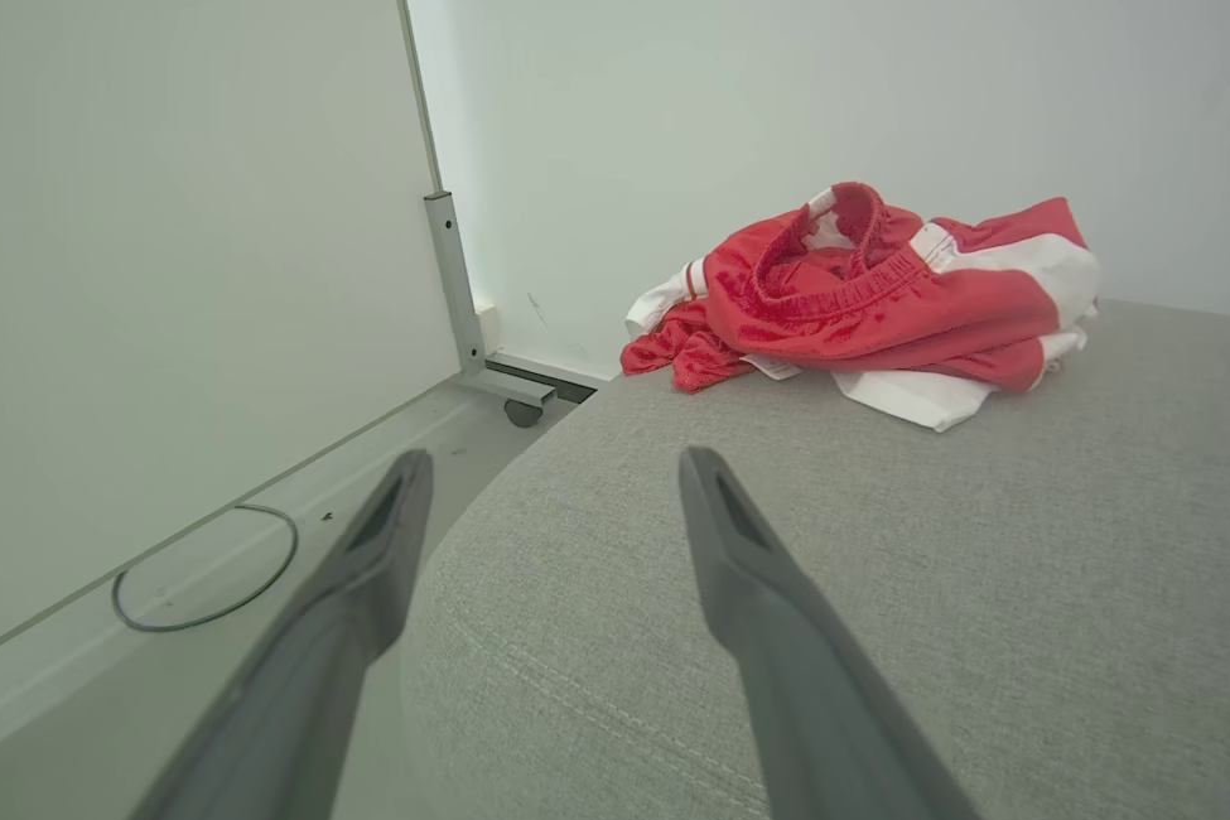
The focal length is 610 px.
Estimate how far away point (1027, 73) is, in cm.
54.7
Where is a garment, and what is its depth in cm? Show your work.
Location: (853, 289)
Edge pixels: (656, 288), (1081, 320)
Span in the image = √((1081 − 656)² + (320 − 288)²) = 426 px
True span ≈ 25.8 cm
Distance from the camera = focal length × true span / span in the image = 610 × 25.8 / 426 = 36.9 cm
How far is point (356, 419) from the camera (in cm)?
95.8
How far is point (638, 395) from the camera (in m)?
0.430
